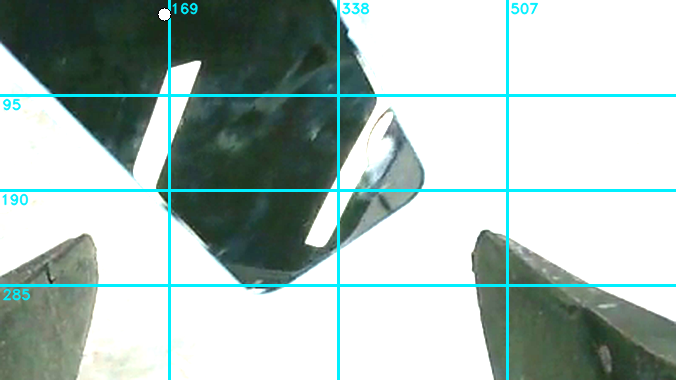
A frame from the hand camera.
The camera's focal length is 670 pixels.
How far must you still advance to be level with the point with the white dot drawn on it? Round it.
4 cm

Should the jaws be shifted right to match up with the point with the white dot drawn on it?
no

